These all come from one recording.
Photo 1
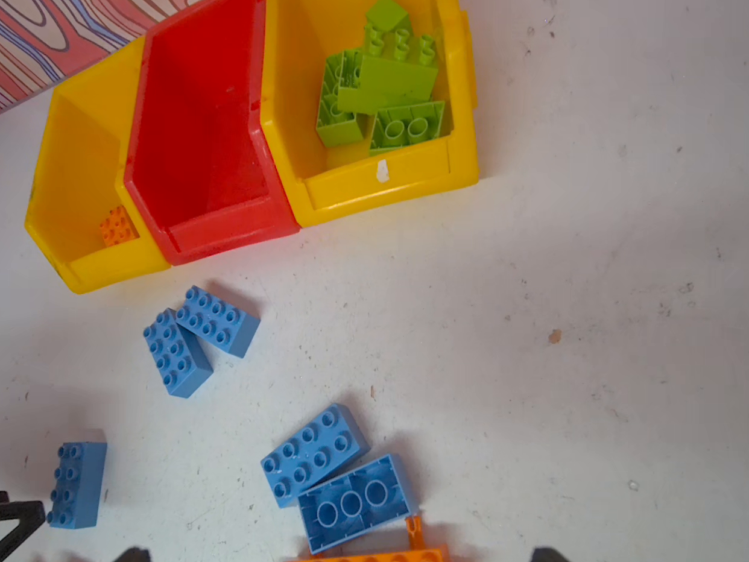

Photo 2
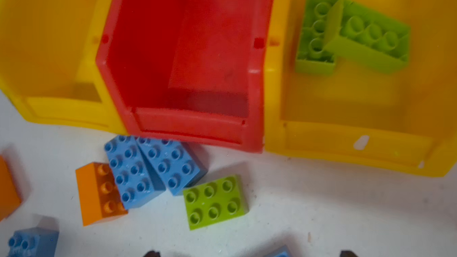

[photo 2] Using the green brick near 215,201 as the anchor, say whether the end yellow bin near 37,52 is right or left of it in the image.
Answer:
left
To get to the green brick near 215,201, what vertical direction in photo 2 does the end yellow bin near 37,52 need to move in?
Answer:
down
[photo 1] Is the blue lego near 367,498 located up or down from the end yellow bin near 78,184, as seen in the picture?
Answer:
down
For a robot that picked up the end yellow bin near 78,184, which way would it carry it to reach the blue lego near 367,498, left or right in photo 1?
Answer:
right
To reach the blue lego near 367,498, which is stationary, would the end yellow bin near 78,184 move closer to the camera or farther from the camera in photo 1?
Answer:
closer
